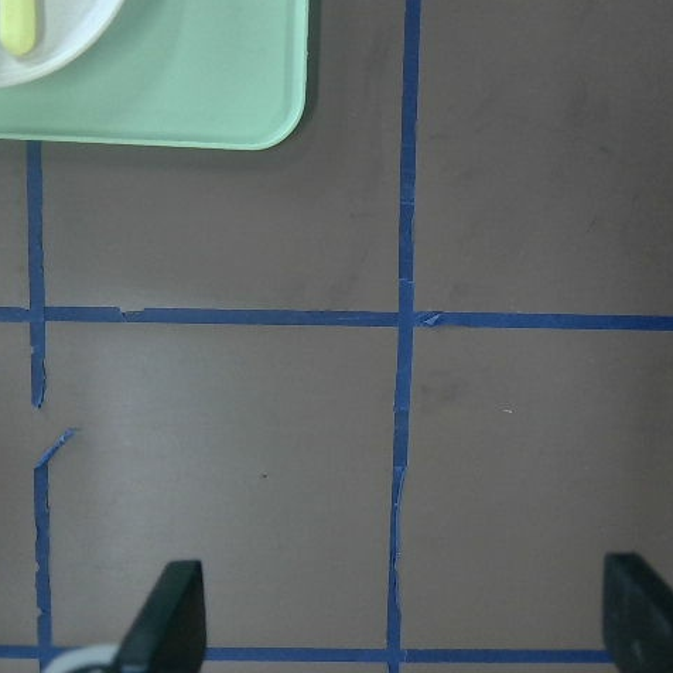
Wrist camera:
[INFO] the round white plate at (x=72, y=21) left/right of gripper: left
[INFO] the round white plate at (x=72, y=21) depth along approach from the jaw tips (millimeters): 274
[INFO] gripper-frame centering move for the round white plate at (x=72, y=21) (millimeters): left: 189, up: 228
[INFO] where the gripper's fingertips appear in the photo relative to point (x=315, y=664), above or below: above
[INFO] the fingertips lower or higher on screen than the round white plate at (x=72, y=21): lower
